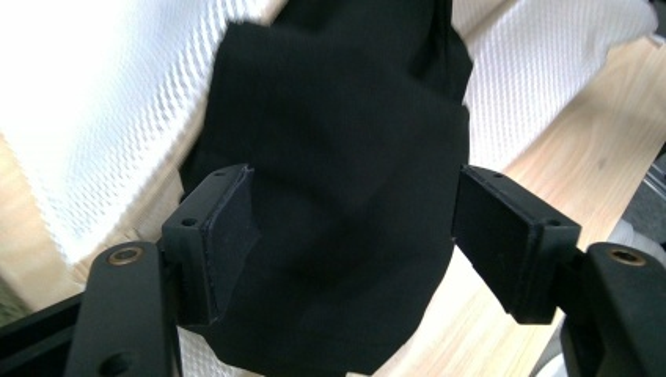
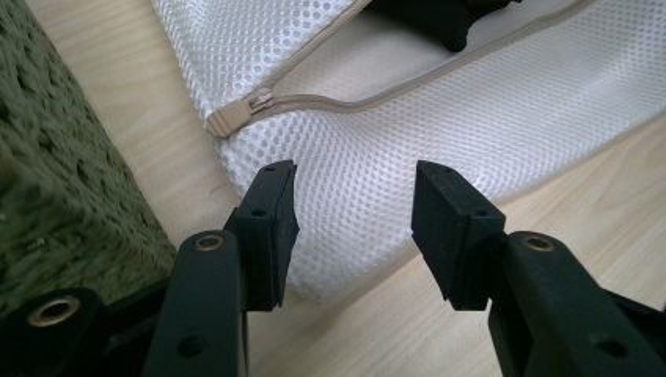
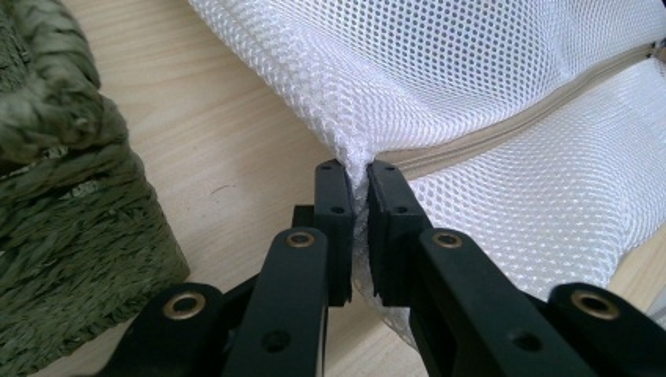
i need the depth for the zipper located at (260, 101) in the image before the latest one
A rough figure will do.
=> 12cm.
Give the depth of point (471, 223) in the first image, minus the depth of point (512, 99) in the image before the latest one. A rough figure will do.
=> -9cm.
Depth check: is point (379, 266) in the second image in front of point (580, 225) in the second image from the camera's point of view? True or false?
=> True.
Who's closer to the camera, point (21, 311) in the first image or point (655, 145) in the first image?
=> Point (21, 311) in the first image.
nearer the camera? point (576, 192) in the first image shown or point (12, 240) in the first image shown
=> Point (12, 240) in the first image shown.
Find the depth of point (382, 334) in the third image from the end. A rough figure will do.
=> 19cm.
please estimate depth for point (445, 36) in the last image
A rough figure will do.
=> 20cm.
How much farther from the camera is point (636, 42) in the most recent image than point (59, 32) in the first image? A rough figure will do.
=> 8cm.
